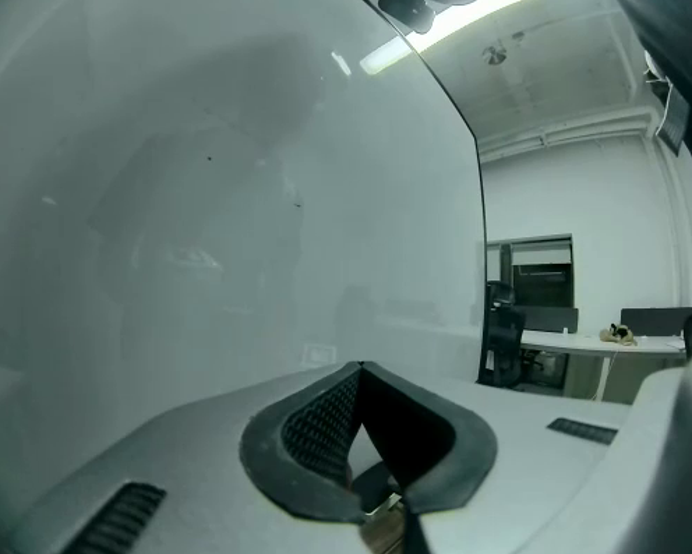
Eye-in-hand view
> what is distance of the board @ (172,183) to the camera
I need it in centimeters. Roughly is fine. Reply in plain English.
The camera sees the board @ (172,183) at a depth of 10 centimeters.
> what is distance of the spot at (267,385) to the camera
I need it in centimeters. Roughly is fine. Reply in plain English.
The camera sees the spot at (267,385) at a depth of 15 centimeters.
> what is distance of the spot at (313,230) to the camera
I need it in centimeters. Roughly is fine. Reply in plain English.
The camera sees the spot at (313,230) at a depth of 16 centimeters.
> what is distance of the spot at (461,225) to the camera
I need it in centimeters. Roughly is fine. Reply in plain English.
The camera sees the spot at (461,225) at a depth of 38 centimeters.
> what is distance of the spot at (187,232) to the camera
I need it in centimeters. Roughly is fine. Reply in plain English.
The camera sees the spot at (187,232) at a depth of 11 centimeters.
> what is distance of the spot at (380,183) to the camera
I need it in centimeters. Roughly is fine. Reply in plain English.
The camera sees the spot at (380,183) at a depth of 21 centimeters.
